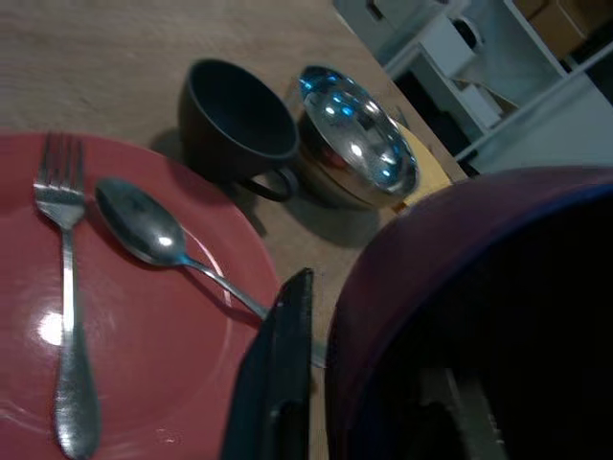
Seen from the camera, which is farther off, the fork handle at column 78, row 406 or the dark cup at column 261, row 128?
The dark cup
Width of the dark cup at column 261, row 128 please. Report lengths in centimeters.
Approximately 9.5 centimeters
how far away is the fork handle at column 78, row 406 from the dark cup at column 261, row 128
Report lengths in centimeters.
Approximately 23.9 centimeters
